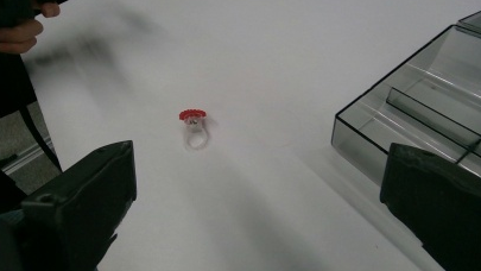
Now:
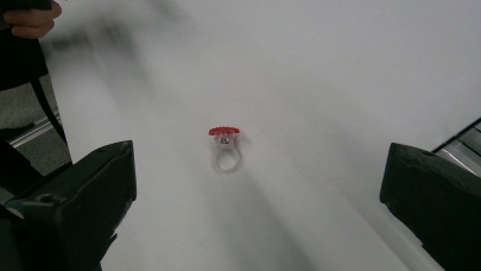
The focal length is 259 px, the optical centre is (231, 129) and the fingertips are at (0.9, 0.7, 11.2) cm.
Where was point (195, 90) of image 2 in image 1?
[167, 86]
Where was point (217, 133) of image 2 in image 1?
[187, 117]
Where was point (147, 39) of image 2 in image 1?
[124, 49]
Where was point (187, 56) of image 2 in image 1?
[160, 59]
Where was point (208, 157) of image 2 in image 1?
[180, 139]
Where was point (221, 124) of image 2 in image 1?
[190, 107]
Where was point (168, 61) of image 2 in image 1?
[143, 65]
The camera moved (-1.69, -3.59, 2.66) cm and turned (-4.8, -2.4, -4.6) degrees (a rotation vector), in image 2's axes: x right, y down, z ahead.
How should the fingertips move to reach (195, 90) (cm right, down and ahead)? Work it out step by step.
In image 1: (167, 86)
Lens distortion: small
Corrected for the turn = (167, 86) rotated by (4.8, 2.4, 4.6) degrees = (182, 59)
Shift in y = 59 - 90 = -31 px
Pixels from centre = 59 - 129 = -70 px
Depth = (focal length * move down - pixels from centre * move ahead) / shift = (259 * (-3.59) - (-70) * 2.66) / (-31) = (-929.81 - (-186.2)) / (-31) = -743.61 / (-31) = 24.0 cm
Right of the camera = (x - centre x) * depth / focal length = (195 - 231) * 24.0 / 259 = -3.3 cm
Down from the camera = (y - centre y) * depth / focal length = (90 - 129) * 24.0 / 259 = -3.6 cm
From the fingertips = (right, down, depth) - fingertips = (-3.3, -3.6, 24.0) - (0.9, 0.7, 11.2) = (-4.2, -4.3, 12.8) cm
Between the fingers? no
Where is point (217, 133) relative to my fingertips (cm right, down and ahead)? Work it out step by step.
In image 1: (187, 117)
Lens distortion: small
Corrected for the turn = (187, 117) rotated by (4.8, 2.4, 4.6) degrees = (200, 92)
Shift in y = 92 - 133 = -41 px
Pixels from centre = 92 - 129 = -37 px
Depth = (focal length * move down - pixels from centre * move ahead) / shift = (259 * (-3.59) - (-37) * 2.66) / (-41) = (-929.81 - (-98.42)) / (-41) = -831.39 / (-41) = 20.3 cm
Right of the camera = (x - centre x) * depth / focal length = (217 - 231) * 20.3 / 259 = -1.1 cm
Down from the camera = (y - centre y) * depth / focal length = (133 - 129) * 20.3 / 259 = 0.3 cm
From the fingertips = (right, down, depth) - fingertips = (-1.1, 0.3, 20.3) - (0.9, 0.7, 11.2) = (-2.0, -0.4, 9.1) cm
Between the fingers? no
